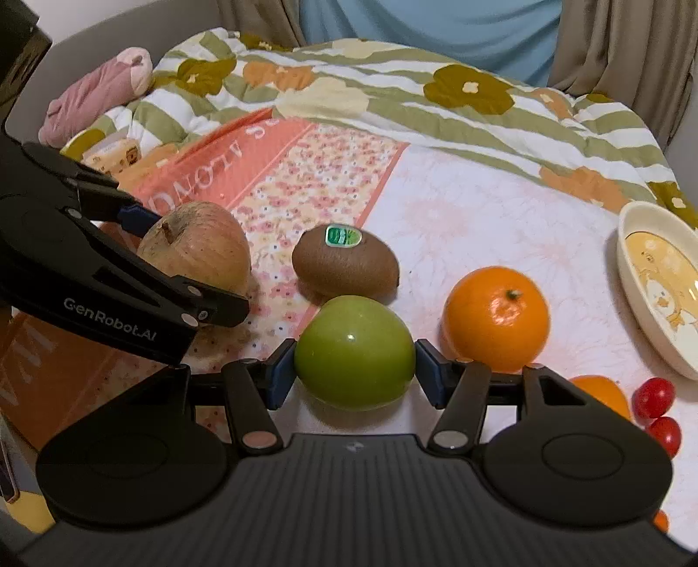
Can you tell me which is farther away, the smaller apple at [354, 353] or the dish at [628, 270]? the dish
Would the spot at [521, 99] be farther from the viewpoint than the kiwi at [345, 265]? yes
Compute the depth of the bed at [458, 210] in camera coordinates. 0.257 m
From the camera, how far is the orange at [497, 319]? 0.146 m
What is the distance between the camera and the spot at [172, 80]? 0.762 m
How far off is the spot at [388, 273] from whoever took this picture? 0.188 m
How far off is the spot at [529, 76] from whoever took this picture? 1.087 m
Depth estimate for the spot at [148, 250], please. 0.151 m
